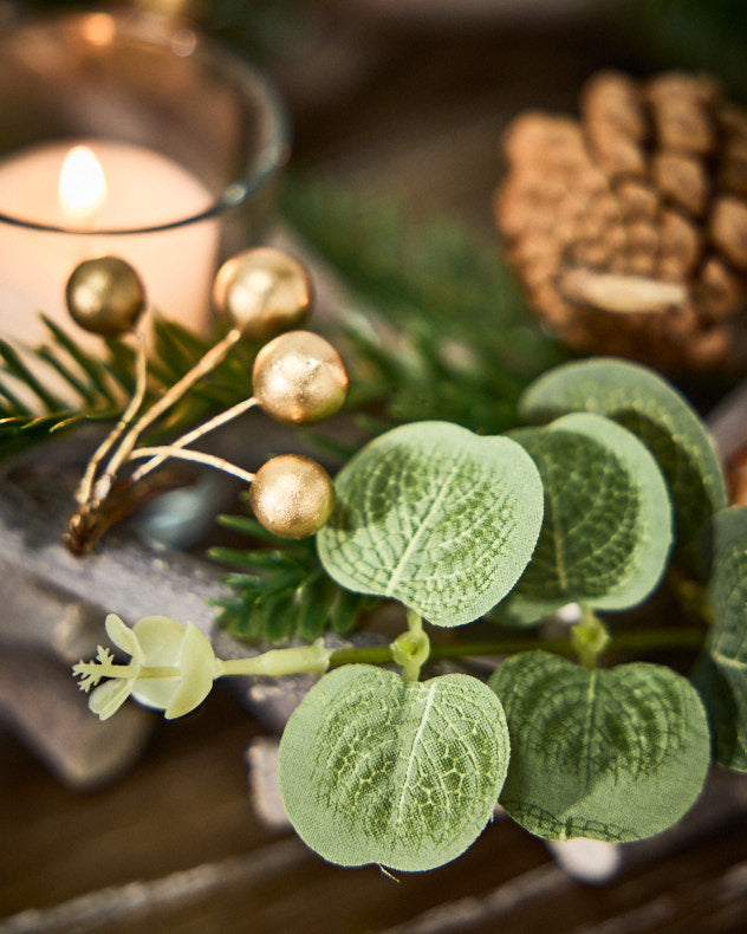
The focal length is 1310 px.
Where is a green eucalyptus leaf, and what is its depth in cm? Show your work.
Location: (393, 766)
Opposite edges: (281, 783), (508, 750)
Span in pixels = √((508 - 281)² + (783 - 750)²) = 229 px
True span ≈ 3.0 cm
Distance = focal length · true span / span in pixels = 1310 · 3.0 / 229 = 17.2 cm
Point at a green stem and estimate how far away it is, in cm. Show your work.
Location: (532, 644)
Opposite edges: (330, 659), (702, 637)
Span in pixels = √((702 - 330)² + (659 - 637)²) = 373 px
True span ≈ 5.5 cm
Distance = focal length · true span / span in pixels = 1310 · 5.5 / 373 = 19.3 cm
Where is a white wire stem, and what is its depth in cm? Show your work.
Location: (121, 423)
Opposite edges: (80, 503), (144, 341)
Span in pixels = √((144 - 80)² + (503 - 341)²) = 174 px
True span ≈ 2.6 cm
Distance = focal length · true span / span in pixels = 1310 · 2.6 / 174 = 19.6 cm
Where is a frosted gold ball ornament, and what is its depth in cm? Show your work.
Location: (262, 292)
Opposite edges: (213, 287), (312, 297)
Span in pixels = √((312 - 213)² + (297 - 287)²) = 100 px
True span ≈ 1.5 cm
Distance = focal length · true span / span in pixels = 1310 · 1.5 / 100 = 19.6 cm
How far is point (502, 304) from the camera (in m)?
0.285
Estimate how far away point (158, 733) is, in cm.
25.0
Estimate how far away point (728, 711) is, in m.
0.184
